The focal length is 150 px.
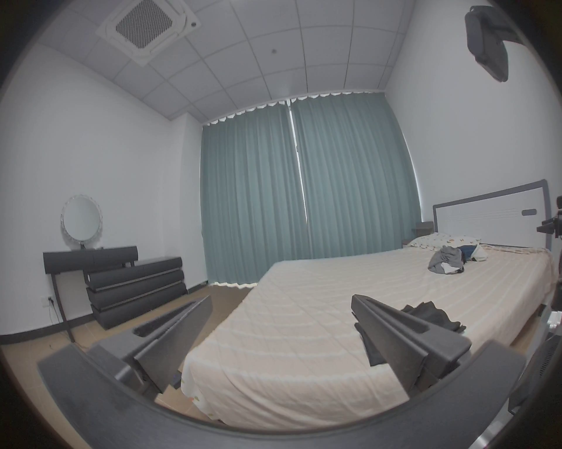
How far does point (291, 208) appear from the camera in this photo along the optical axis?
6.761 ft

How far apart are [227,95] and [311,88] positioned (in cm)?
131.5

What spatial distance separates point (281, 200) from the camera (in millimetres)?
2091

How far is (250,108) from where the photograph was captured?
222.2cm

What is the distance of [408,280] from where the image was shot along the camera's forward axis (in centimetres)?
66.6

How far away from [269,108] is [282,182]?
4.523ft

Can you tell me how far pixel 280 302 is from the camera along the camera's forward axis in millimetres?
686

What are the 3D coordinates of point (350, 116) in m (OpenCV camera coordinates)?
(1.084, -1.659, 1.903)

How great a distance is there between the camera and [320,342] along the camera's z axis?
14.74 inches

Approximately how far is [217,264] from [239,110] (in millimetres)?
2671

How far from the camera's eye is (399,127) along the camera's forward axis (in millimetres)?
1719

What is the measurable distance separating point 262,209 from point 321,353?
1.94m

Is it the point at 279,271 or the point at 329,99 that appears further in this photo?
the point at 329,99

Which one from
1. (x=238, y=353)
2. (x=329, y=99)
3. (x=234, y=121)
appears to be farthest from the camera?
(x=234, y=121)

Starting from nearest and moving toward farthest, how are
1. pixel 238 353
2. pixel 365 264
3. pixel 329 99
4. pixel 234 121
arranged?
pixel 238 353, pixel 365 264, pixel 329 99, pixel 234 121

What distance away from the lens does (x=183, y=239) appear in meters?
1.93

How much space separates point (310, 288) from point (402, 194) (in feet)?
6.45

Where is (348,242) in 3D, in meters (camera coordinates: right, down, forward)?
(0.895, 0.240, 1.890)

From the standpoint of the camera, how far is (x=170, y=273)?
1.67m

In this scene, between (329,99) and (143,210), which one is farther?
(329,99)

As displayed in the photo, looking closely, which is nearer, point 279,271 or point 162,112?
point 279,271

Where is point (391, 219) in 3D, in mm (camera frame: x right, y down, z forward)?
(1504, -70, 1782)

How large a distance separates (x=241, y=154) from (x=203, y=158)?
0.74 meters
